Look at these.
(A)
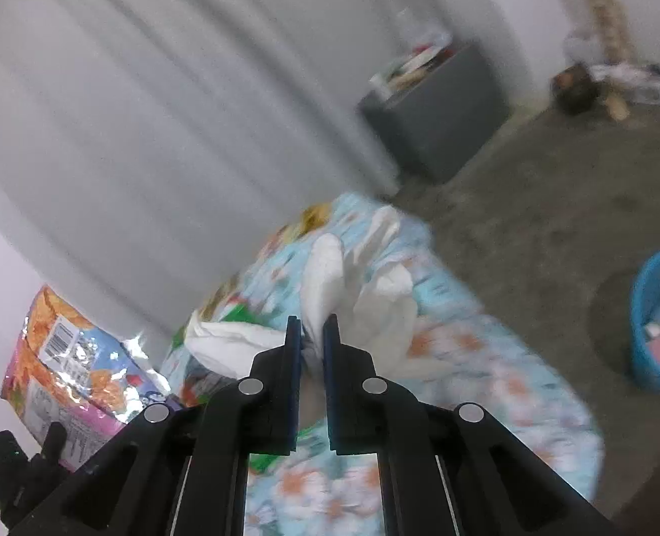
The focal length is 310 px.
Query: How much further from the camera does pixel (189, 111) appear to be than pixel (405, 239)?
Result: 56.7 centimetres.
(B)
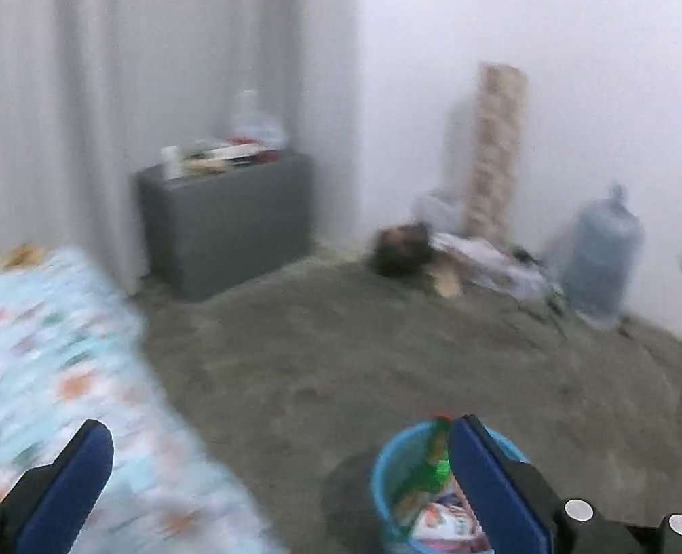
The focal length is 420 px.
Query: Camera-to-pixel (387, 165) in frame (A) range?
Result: 134.2 centimetres.
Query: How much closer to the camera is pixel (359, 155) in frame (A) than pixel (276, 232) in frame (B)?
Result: 24.8 centimetres.
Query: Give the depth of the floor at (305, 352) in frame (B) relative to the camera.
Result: 115.6 centimetres.
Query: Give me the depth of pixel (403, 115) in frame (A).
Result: 100.3 centimetres.
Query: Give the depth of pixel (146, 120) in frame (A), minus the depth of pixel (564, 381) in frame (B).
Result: -14.9 centimetres.
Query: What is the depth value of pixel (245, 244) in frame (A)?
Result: 133.2 centimetres.
